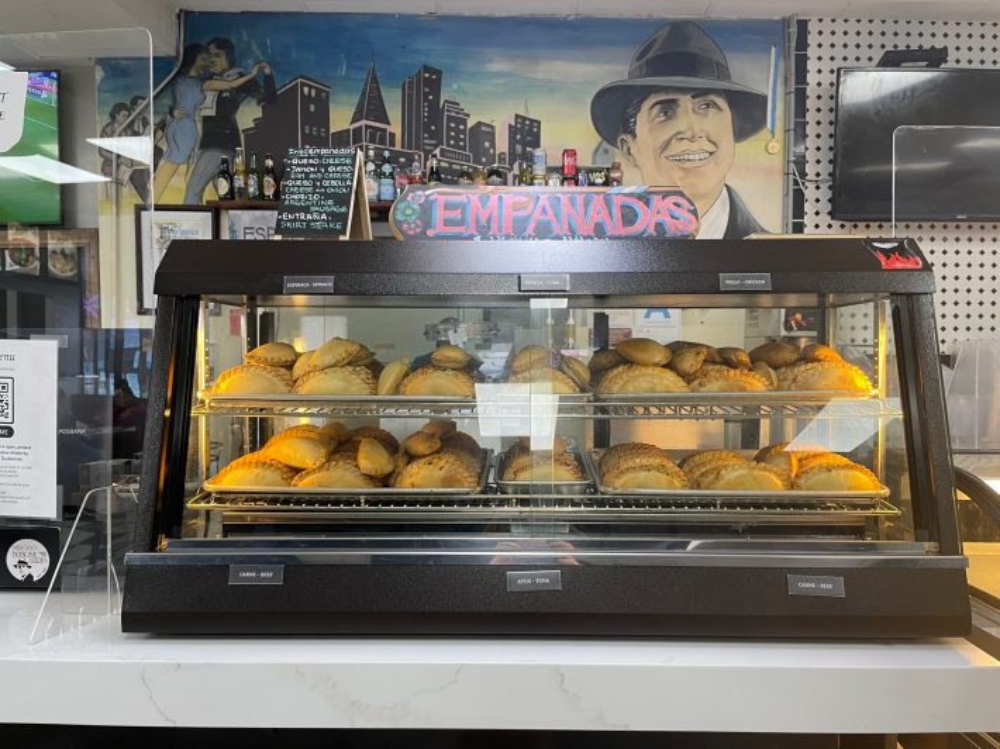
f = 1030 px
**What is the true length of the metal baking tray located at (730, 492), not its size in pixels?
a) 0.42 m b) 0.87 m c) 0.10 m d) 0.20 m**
a

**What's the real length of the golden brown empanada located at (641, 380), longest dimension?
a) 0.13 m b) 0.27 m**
a

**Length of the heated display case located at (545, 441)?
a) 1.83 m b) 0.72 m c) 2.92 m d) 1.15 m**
d

